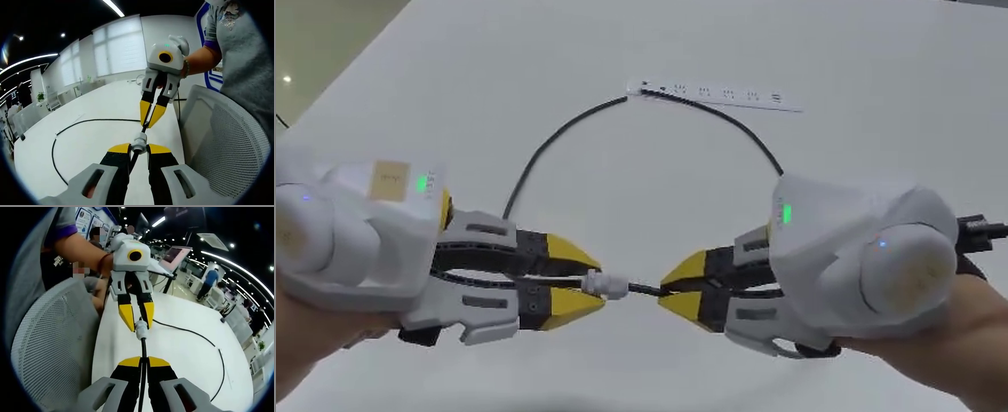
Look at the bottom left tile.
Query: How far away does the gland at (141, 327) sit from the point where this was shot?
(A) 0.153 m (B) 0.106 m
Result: A
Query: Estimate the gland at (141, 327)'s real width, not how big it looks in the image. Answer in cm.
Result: 2.1 cm
